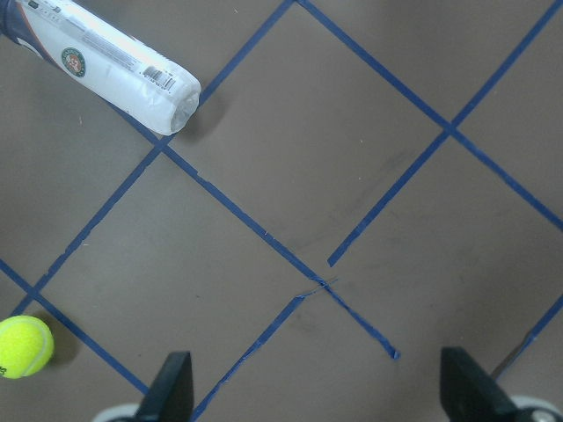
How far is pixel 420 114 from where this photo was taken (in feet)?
1.574

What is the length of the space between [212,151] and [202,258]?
12.7cm

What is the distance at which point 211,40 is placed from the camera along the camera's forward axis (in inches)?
19.03

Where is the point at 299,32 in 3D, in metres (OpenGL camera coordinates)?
(0.020, 0.213, -0.481)

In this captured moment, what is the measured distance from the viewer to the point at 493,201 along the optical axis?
0.479 meters

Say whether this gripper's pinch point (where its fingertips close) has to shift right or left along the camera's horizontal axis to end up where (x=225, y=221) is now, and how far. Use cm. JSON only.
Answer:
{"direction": "left", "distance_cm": 8.0}

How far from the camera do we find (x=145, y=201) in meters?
0.489

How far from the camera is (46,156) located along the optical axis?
49.0cm

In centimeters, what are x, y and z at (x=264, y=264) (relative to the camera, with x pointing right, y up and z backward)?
(-2.2, -6.2, -48.7)

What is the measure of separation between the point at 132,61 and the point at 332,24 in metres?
0.231

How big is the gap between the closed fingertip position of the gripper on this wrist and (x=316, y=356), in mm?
348

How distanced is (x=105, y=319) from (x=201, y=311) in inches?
4.60

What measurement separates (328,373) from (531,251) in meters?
0.280

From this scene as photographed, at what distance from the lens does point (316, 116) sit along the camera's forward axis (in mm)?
482

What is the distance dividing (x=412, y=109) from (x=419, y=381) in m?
0.324

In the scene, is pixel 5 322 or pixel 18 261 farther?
pixel 18 261

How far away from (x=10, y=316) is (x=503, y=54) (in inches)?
26.29

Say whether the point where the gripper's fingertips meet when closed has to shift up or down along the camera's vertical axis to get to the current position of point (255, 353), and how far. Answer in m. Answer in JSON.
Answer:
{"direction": "down", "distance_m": 0.112}

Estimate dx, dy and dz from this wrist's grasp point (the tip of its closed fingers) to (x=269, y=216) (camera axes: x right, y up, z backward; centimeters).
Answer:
(-2.8, 5.3, -32.5)

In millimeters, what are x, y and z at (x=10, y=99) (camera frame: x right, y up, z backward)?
(-327, 136, -490)

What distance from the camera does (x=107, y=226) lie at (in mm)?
490

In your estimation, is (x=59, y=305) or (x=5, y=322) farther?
(x=59, y=305)

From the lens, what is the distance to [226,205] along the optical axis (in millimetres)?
487

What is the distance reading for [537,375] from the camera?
1.583 feet
